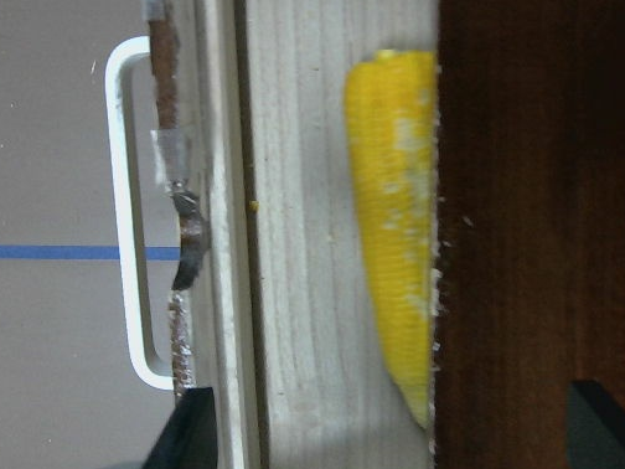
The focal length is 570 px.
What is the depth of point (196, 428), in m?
0.127
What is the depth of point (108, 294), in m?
0.427
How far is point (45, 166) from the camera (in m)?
0.414
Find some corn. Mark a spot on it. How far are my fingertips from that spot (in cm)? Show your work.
Where the fingertips would meet: pixel (386, 397), depth ≈ 16.0 cm
Corn: pixel (390, 92), depth ≈ 26.3 cm
Forward = object depth - fingertip depth = 26.3 - 16.0 = 10.3 cm
Right of the fingertips ≈ 1.0 cm
Down from the fingertips ≈ -10.2 cm
Distance = √(forward² + right² + down²) = √(10.3² + 1.0² + (-10.2)²) = 14.5 cm
